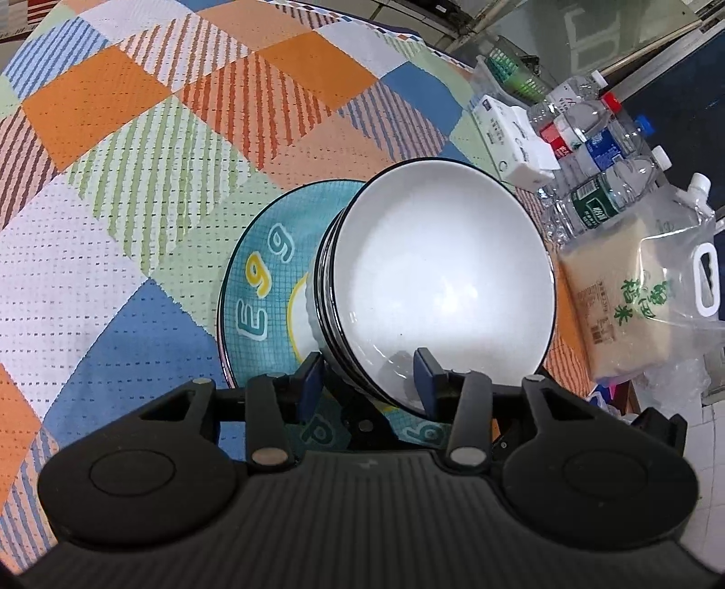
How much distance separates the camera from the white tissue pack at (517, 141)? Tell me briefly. About 0.409m from the camera.
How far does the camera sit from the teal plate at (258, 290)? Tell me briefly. Estimated at 0.185m.
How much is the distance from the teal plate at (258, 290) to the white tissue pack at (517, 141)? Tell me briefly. Looks like 0.402m.
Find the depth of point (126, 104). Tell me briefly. Maybe 0.204m.
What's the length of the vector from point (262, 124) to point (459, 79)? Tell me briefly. It comes to 0.424m.
